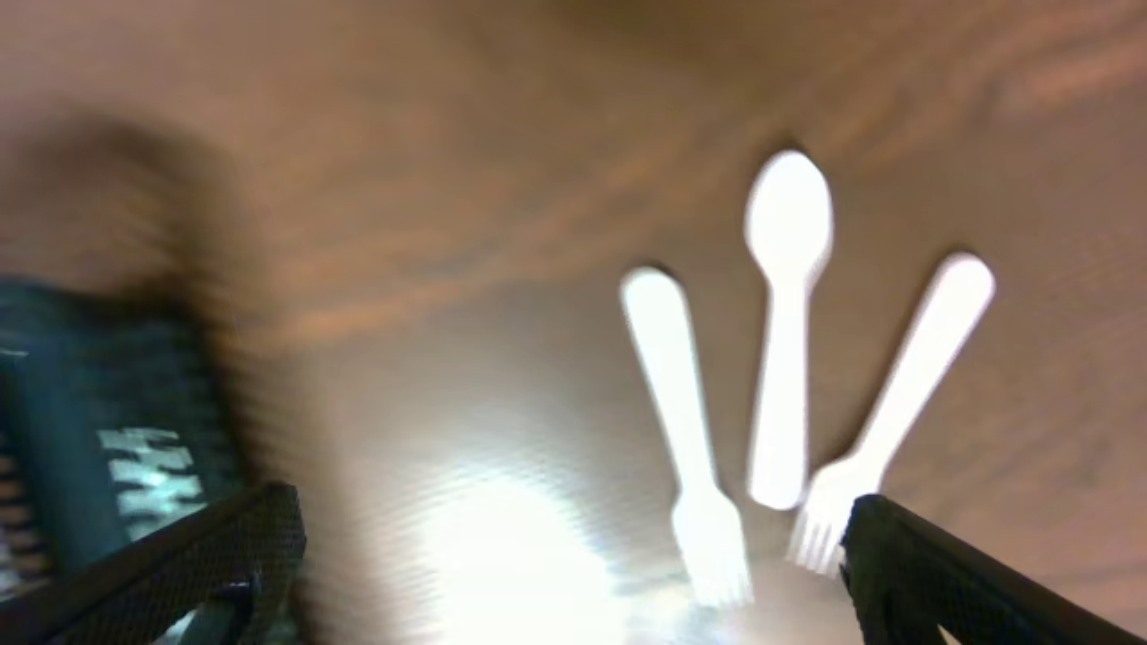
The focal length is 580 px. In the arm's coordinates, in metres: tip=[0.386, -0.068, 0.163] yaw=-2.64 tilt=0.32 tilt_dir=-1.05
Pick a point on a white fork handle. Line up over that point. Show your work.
White fork handle: at (655, 305)
Spot straight below the gripper: (572, 351)
Error right in the picture ≈ 0.038 m
Error up in the picture ≈ 0.022 m
Picture right, in the arm's axes = (cos(yaw), sin(yaw)) = (cos(-2.64), sin(-2.64)) = (-0.877, -0.481)
Picture up, in the arm's axes = (-sin(yaw), cos(yaw)) = (0.481, -0.877)
Move = error right × picture right + error up × picture up = 0.038 × (-0.877, -0.481) + 0.022 × (0.481, -0.877) = (-0.023, -0.038) m
New position = tip + move = (0.386, -0.068) + (-0.023, -0.038) = (0.363, -0.106) m
Distance to move = √((-0.023)² + (-0.038)²) = 0.044 m
Lined up to begin with (within 0.02 m)? 0.044 ≥ 0.02, so no
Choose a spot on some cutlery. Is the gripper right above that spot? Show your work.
Cutlery: at (791, 203)
Spot straight below the gripper: (572, 351)
Error right in the picture ≈ 0.097 m
Error up in the picture ≈ 0.069 m
Picture right, in the arm's axes = (cos(yaw), sin(yaw)) = (cos(-2.64), sin(-2.64)) = (-0.877, -0.481)
Picture up, in the arm's axes = (-sin(yaw), cos(yaw)) = (0.481, -0.877)
Move = error right × picture right + error up × picture up = 0.097 × (-0.877, -0.481) + 0.069 × (0.481, -0.877) = (-0.052, -0.107) m
New position = tip + move = (0.386, -0.068) + (-0.052, -0.107) = (0.334, -0.175) m
Distance to move = √((-0.052)² + (-0.107)²) = 0.119 m
Lined up (within 0.02 m)? 0.119 ≥ 0.02, so no
